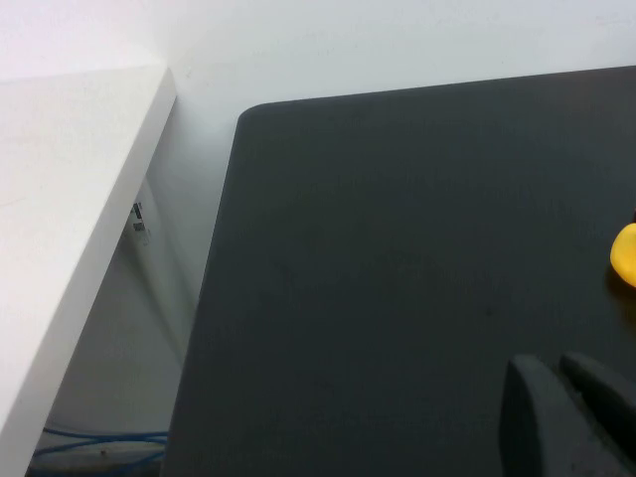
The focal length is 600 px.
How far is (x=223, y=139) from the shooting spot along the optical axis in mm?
712

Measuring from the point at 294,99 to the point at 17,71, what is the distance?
0.299 meters

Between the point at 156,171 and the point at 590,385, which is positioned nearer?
the point at 590,385

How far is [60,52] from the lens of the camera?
0.642 metres

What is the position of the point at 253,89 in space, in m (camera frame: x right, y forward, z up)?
(-0.074, 0.672, 0.172)

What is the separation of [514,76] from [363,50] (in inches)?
6.79

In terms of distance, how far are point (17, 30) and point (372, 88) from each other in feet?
1.225

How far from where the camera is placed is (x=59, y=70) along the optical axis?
65.7 centimetres

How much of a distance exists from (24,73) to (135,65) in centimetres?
12.2

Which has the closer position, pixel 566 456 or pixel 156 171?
pixel 566 456

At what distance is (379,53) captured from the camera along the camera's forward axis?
64.5cm

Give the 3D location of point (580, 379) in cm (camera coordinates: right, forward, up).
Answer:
(4.5, 10.4, -2.3)

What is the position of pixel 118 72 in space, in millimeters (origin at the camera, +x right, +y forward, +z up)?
(-217, 656, 186)

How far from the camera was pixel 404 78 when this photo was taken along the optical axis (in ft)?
2.175

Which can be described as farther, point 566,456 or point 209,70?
point 209,70

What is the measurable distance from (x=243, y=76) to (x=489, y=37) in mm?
263

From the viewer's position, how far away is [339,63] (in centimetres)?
65.3

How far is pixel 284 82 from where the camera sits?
667 millimetres

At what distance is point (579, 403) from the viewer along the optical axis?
0.312ft

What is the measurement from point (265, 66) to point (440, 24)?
188 mm

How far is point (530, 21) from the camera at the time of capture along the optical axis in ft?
2.045
